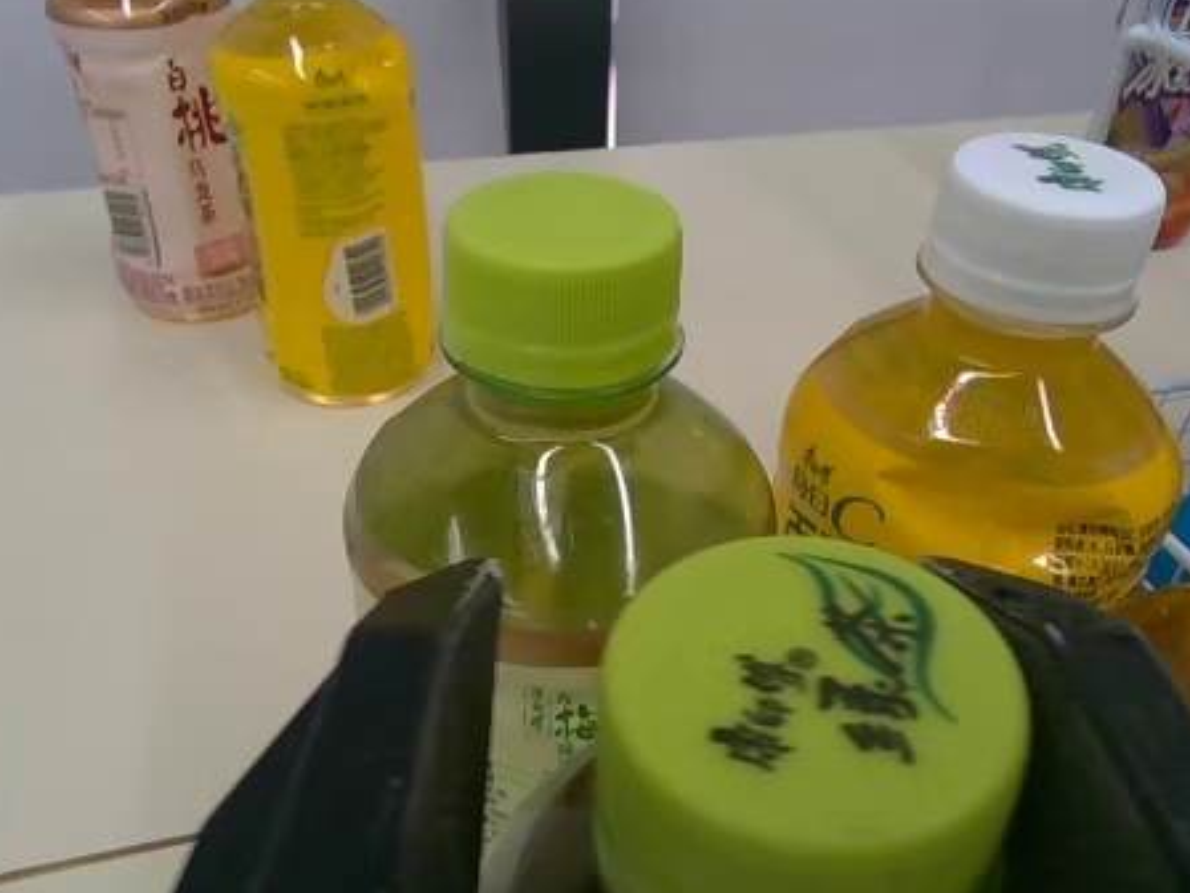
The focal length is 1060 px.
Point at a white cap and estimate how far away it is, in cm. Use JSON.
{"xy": [1039, 232], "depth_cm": 13.4}
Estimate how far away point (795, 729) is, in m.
0.07
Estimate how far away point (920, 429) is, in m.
0.15
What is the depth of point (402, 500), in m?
0.14
